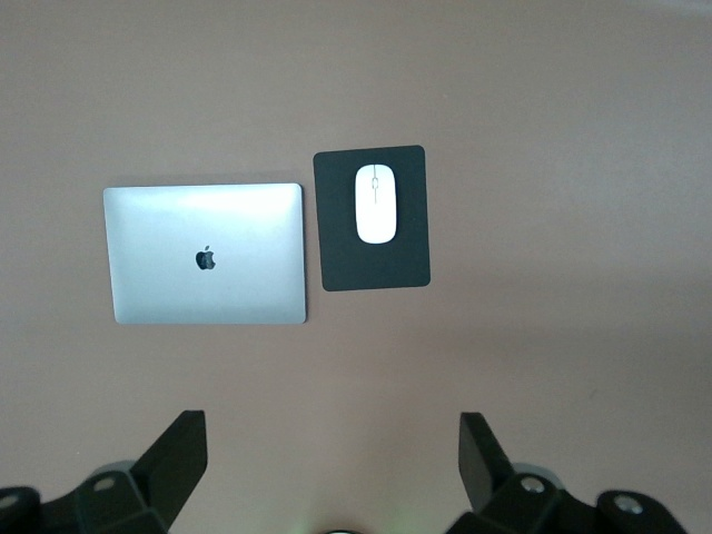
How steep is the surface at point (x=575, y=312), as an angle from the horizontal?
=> 0°
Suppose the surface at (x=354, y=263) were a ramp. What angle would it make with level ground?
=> 1°
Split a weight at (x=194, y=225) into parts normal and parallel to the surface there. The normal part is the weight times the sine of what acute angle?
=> 89°
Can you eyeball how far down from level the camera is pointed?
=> 83°
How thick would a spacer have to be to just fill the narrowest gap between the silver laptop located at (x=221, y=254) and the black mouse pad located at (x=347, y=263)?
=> 0.021 m
